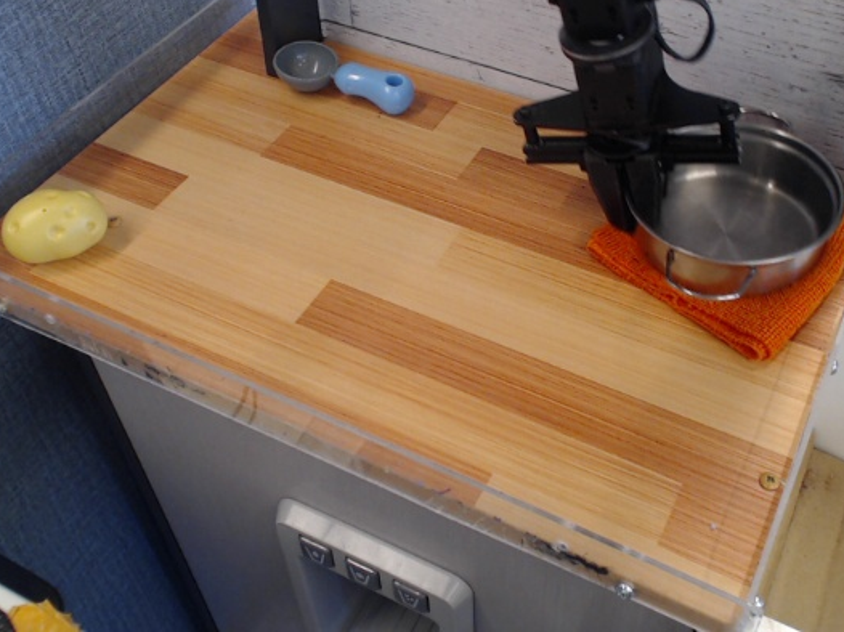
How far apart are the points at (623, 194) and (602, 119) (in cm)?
5.5
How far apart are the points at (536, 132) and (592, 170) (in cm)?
3.3
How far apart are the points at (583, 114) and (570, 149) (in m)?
0.022
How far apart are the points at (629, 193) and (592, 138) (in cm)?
4.9
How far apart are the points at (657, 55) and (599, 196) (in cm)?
7.2
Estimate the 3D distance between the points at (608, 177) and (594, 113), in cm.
3.7
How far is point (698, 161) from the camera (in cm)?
44.7
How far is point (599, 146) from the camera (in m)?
0.451
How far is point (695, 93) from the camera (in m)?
0.437
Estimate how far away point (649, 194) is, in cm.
45.8
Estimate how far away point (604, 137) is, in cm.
45.4
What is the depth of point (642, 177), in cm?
45.0
